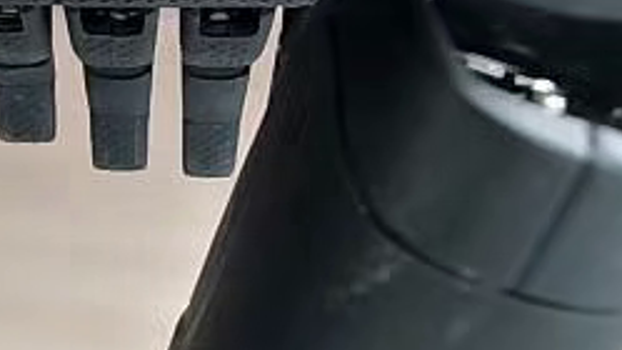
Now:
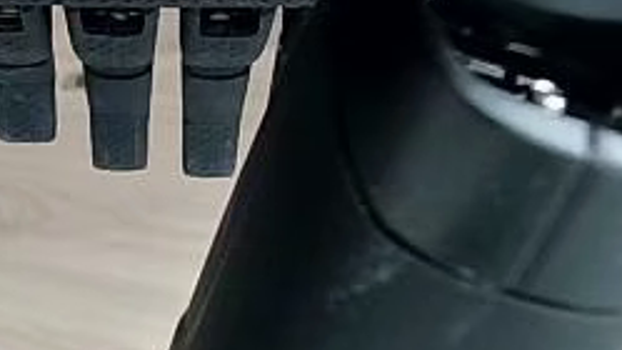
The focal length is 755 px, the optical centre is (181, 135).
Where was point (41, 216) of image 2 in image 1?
out of view
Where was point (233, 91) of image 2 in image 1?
on the gripper
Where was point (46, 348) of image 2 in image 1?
out of view
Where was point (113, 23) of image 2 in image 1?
on the gripper
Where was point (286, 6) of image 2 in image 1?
on the gripper
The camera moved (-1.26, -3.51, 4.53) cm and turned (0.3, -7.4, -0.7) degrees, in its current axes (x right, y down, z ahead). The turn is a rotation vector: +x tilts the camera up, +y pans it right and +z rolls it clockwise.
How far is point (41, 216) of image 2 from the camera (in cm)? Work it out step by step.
Same point in image 1: out of view, so can't triangulate
Depth by eye ≈ 68.6 cm
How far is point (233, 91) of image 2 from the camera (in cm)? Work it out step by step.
Same point in image 1: it moves with the camera, so can't triangulate
Depth by eye ≈ 15.8 cm
